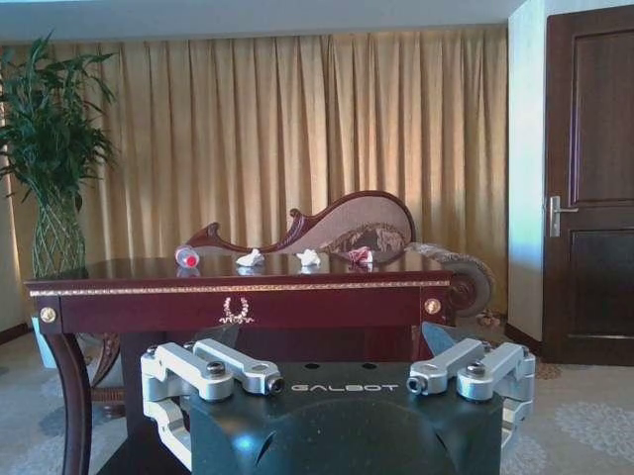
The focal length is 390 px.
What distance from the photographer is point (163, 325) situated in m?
1.085

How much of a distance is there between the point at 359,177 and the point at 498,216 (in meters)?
1.196

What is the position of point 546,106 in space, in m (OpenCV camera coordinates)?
(1.353, -0.776, 2.237)

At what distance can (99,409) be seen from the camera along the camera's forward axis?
1.895m

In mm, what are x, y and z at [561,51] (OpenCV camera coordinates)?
(1401, -1064, 2177)

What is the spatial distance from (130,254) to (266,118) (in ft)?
5.221

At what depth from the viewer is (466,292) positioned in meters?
1.805

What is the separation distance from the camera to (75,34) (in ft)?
9.245

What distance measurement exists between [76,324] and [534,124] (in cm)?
260.8

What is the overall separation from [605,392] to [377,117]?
2.356 metres

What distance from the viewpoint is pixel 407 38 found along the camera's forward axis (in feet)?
10.206

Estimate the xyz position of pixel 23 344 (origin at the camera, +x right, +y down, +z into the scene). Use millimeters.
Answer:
(-2242, 815, 2968)

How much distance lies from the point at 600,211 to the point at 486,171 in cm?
107.5

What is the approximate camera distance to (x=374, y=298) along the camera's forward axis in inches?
41.64

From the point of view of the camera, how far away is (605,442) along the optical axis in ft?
5.085

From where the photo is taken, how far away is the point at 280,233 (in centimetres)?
321.1

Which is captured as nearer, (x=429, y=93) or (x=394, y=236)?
(x=394, y=236)

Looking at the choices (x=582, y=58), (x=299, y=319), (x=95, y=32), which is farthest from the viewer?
(x=95, y=32)

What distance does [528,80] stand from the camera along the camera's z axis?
2.456 metres

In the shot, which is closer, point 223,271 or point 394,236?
point 223,271

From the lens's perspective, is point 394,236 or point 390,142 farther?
point 390,142

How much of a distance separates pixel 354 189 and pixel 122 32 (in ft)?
6.891

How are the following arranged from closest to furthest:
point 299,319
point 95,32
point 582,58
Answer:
point 299,319 < point 582,58 < point 95,32
